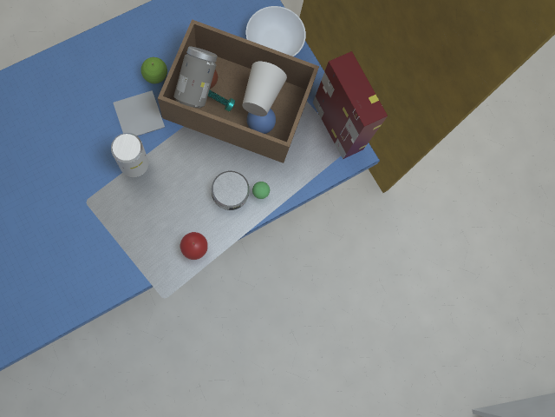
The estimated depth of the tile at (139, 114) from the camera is 1.43 m.
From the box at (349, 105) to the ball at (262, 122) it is 0.22 m.
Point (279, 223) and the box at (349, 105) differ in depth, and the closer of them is the box at (349, 105).
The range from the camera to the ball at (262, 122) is 1.39 m.
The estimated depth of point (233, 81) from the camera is 1.48 m.
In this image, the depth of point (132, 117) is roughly 1.43 m.
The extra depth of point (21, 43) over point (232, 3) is 0.67 m.
